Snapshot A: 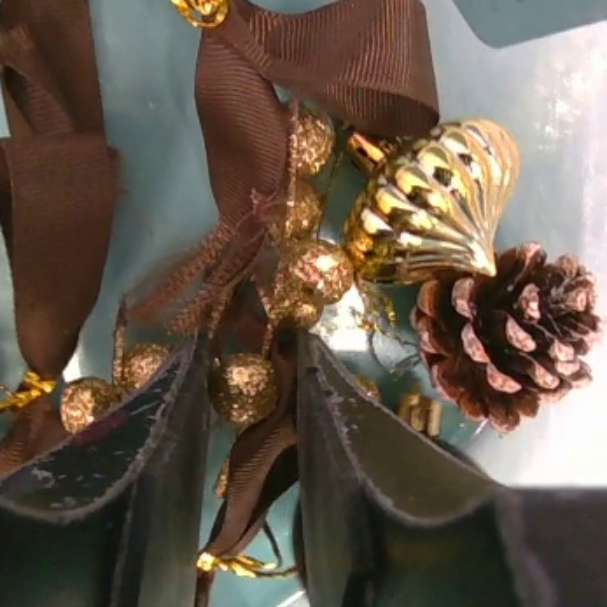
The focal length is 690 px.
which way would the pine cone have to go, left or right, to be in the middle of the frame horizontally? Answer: left
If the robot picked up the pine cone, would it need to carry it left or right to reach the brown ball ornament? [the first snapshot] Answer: left
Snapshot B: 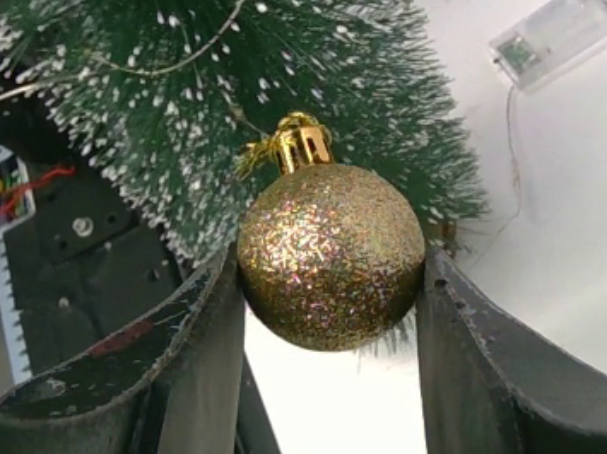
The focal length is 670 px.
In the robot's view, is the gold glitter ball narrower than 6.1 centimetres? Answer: Yep
